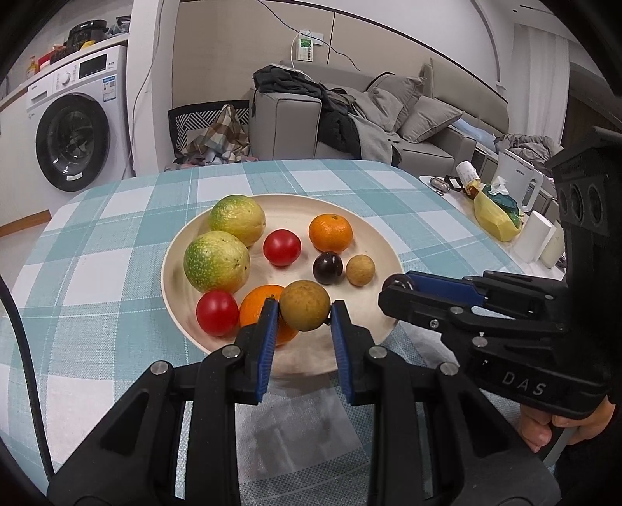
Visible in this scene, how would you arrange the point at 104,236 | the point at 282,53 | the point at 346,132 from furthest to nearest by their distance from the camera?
the point at 282,53 → the point at 346,132 → the point at 104,236

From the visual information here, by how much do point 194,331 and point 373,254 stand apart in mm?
193

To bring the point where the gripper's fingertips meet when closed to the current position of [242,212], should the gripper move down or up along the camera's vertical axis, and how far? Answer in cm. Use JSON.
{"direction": "up", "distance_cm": 6.6}

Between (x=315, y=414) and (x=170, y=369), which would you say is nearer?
(x=170, y=369)

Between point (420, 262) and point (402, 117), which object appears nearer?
point (420, 262)

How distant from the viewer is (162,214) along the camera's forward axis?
298mm

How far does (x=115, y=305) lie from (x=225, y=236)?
0.462 ft

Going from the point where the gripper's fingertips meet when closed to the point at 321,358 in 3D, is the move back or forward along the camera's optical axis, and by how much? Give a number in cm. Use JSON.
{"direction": "forward", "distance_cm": 4.0}

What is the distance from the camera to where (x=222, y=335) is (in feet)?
0.544

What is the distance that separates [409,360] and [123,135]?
1395 mm

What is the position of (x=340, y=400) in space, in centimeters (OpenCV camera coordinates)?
(2.7, 11.5, 14.8)

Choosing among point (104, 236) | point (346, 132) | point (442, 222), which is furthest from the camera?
point (346, 132)

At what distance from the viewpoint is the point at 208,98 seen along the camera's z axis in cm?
135.4

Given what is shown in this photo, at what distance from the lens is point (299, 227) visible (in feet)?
0.951

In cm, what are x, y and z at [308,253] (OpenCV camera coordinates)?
(0.4, 1.1, 26.3)

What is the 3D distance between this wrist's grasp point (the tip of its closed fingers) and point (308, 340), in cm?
6.8

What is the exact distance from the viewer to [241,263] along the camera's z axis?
18.6 centimetres

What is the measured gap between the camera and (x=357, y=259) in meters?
0.223

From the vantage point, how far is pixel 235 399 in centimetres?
6.6

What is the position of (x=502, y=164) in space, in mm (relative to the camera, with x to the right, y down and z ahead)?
(793, -320, 671)

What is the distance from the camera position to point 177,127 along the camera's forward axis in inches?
55.44

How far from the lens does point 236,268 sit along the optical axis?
0.182 metres

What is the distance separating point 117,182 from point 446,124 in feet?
6.263

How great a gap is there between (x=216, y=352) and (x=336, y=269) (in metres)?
0.156

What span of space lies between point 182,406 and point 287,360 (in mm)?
111

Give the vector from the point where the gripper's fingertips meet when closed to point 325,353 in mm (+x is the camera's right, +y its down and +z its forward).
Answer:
(17, 52, 45)

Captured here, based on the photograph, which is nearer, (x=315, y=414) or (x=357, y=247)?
(x=315, y=414)
